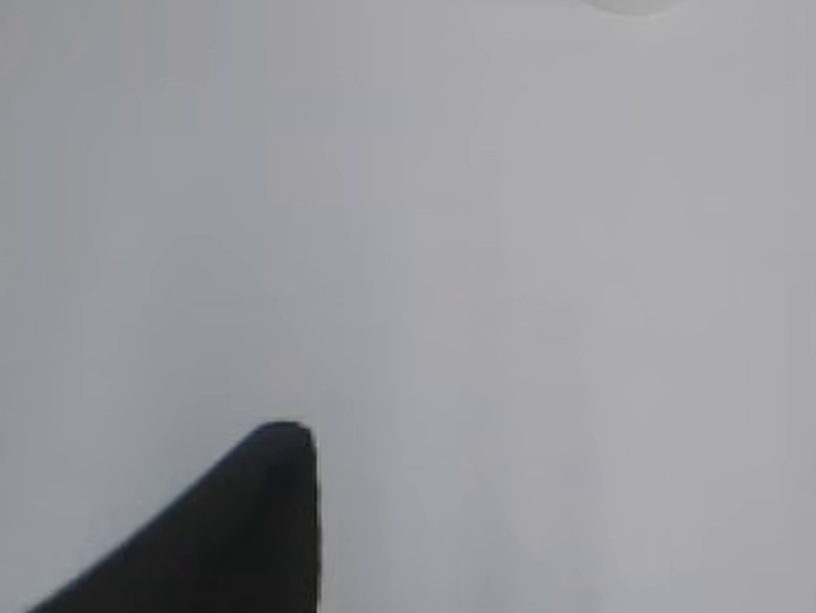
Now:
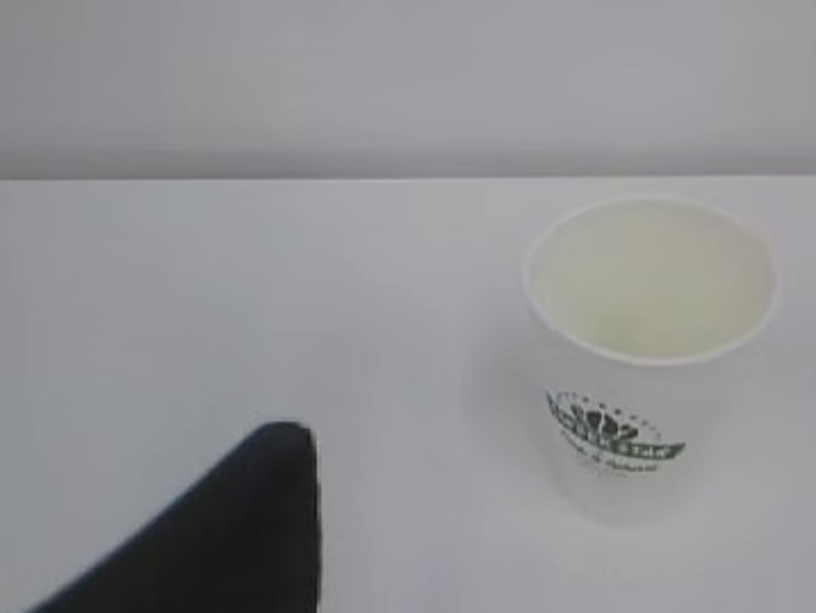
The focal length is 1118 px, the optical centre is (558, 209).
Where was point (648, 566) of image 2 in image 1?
[651, 44]
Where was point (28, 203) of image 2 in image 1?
out of view
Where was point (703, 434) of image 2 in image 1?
out of view
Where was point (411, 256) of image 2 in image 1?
out of view
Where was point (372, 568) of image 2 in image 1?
[406, 47]
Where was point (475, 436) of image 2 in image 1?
out of view
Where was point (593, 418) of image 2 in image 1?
out of view
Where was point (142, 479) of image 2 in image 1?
out of view
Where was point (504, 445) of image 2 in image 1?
out of view
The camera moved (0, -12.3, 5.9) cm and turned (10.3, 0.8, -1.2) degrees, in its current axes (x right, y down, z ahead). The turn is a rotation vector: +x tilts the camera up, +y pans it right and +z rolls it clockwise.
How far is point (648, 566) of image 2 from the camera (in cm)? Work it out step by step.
Match in image 1: (651, 44)
Lens distortion: small
Without the rotation = (651, 44) rotated by (-10.3, -0.8, 1.2) degrees = (636, 248)
Disparity in y = 248 - 566 = -318 px
Pixels from centre = 248 - 209 = 39 px
Depth = (focal length * move down - pixels from centre * move ahead) / disparity = (1118 * (-12.3) - 39 * 5.9) / (-318) = (-13751.4 - 230.1) / (-318) = -13981.5 / (-318) = 44.0 cm
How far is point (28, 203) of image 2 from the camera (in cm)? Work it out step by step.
Match in image 1: out of view, so can't triangulate
Depth by eye ≈ 57.6 cm
